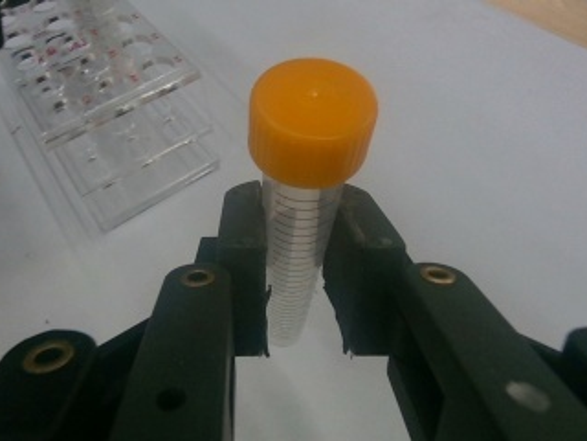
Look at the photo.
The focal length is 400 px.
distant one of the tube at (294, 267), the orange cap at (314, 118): tube
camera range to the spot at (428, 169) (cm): 24.9
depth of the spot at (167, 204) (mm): 232
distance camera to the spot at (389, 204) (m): 0.234
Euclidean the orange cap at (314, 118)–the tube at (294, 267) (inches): 1.7
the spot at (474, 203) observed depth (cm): 23.6
